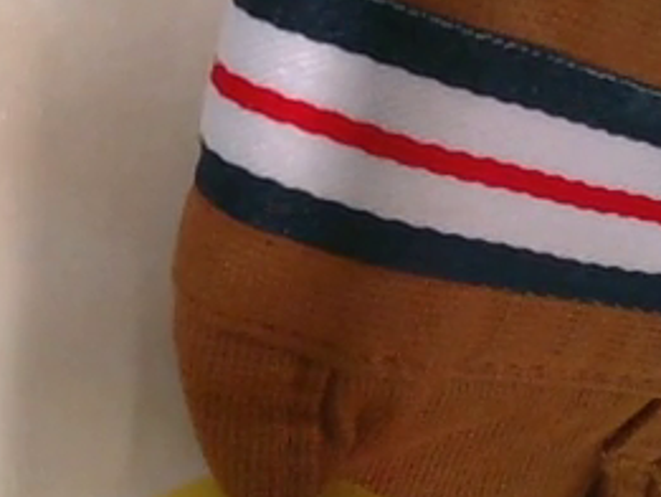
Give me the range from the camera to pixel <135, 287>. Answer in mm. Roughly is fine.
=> 96 millimetres
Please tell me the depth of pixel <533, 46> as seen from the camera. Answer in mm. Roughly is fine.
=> 93 millimetres
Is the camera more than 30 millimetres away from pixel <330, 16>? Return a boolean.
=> true
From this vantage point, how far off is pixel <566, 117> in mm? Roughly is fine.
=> 97 millimetres
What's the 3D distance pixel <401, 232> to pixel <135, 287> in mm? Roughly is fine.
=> 26 millimetres
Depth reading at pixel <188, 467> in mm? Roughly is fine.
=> 104 millimetres
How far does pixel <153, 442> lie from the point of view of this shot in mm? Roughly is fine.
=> 102 millimetres
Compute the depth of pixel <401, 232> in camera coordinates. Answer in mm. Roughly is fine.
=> 96 millimetres
